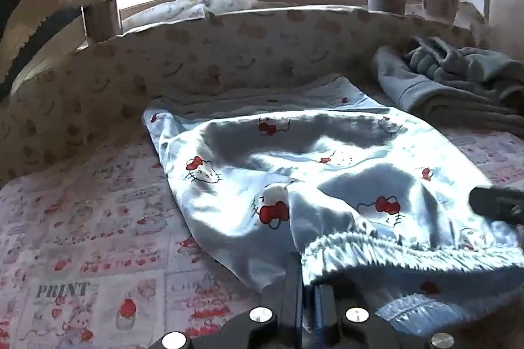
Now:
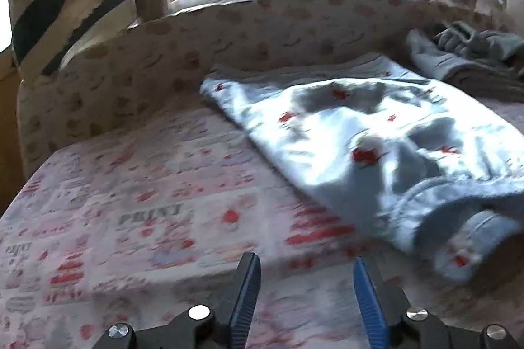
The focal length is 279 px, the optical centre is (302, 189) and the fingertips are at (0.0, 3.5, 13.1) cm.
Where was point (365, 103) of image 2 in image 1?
[299, 140]
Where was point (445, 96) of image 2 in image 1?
[399, 131]
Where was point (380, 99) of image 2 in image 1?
[317, 135]
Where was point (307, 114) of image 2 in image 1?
[221, 157]
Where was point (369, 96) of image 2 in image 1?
[305, 131]
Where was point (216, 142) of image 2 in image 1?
[137, 197]
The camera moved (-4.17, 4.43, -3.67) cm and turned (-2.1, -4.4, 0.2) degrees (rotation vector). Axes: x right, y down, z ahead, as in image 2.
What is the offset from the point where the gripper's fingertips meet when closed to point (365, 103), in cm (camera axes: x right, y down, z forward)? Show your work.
In image 1: (299, 140)
Lens distortion: too large to triangulate
Estimated depth ≈ 26.3 cm
Right of the camera ≈ 6.3 cm
Down from the camera ≈ -8.5 cm
Offset = (right, down, depth) - fingertips = (6.3, -8.5, 26.3) - (0.0, 3.5, 13.1) = (6.3, -12.0, 13.2) cm
Is that point where the fingertips would close? no
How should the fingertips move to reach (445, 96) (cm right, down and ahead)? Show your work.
In image 1: (399, 131)
Lens distortion: too large to triangulate
Estimated depth ≈ 27.8 cm
Right of the camera ≈ 16.4 cm
Down from the camera ≈ -10.7 cm
Offset = (right, down, depth) - fingertips = (16.4, -10.7, 27.8) - (0.0, 3.5, 13.1) = (16.4, -14.2, 14.7) cm
Is that point where the fingertips would close? no
